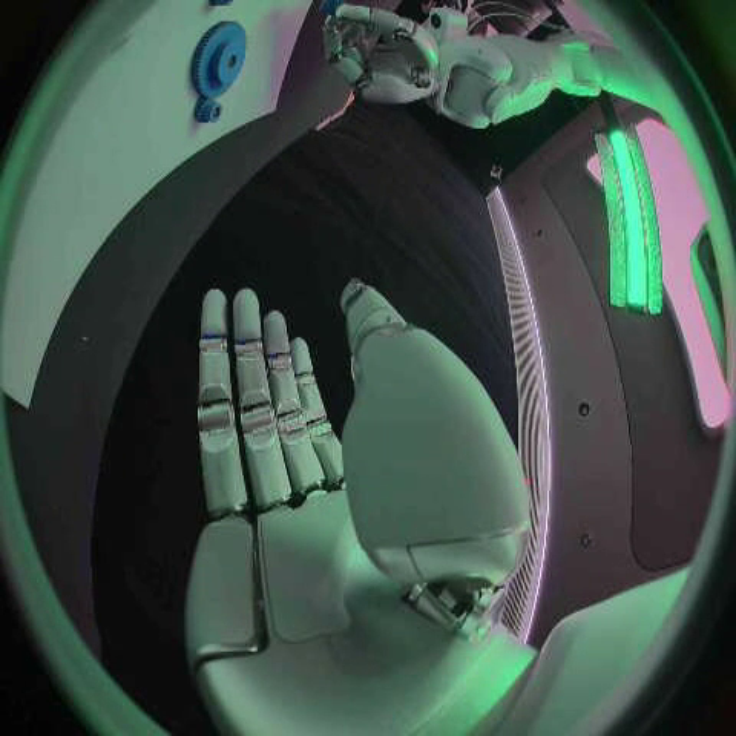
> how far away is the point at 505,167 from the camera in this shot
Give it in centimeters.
Roughly 164.4 cm from the viewpoint.
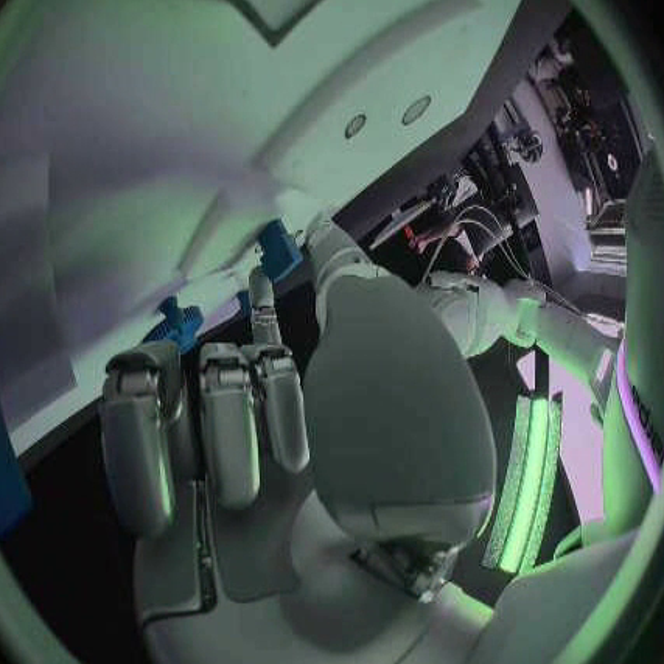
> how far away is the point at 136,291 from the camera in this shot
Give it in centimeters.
Roughly 7.7 cm from the viewpoint.
